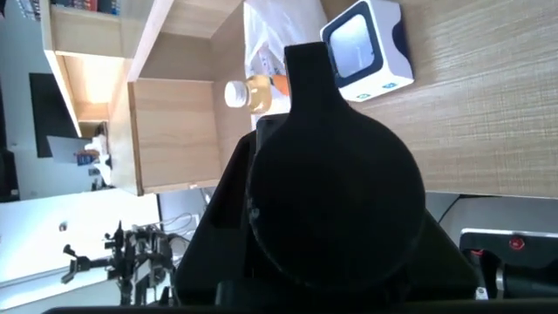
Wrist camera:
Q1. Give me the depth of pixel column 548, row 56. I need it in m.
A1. 0.266 m

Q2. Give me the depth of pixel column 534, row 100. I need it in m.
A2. 0.275 m

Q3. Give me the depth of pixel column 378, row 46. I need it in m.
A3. 0.348 m

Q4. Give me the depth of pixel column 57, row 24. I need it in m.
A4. 0.714 m

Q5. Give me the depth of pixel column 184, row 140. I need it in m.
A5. 0.885 m

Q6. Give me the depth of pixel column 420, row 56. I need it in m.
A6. 0.366 m

